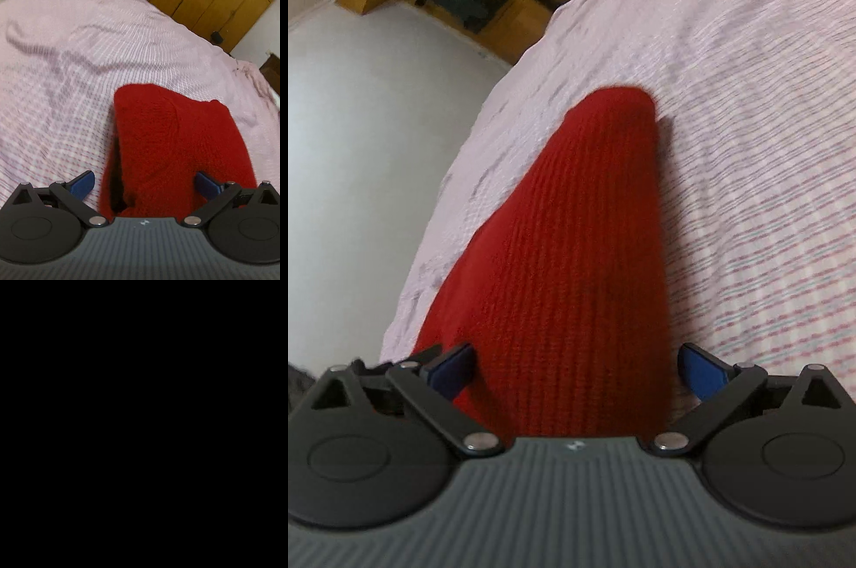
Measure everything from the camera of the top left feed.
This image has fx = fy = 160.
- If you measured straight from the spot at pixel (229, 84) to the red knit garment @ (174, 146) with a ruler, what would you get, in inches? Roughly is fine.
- Roughly 22 inches
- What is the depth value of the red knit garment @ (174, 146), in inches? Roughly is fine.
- Roughly 6 inches
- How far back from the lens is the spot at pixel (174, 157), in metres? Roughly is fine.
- Roughly 0.15 metres
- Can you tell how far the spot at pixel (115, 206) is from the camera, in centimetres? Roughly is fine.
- Roughly 15 centimetres
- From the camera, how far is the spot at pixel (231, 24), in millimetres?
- Roughly 1772 millimetres
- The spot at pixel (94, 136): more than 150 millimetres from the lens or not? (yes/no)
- Yes
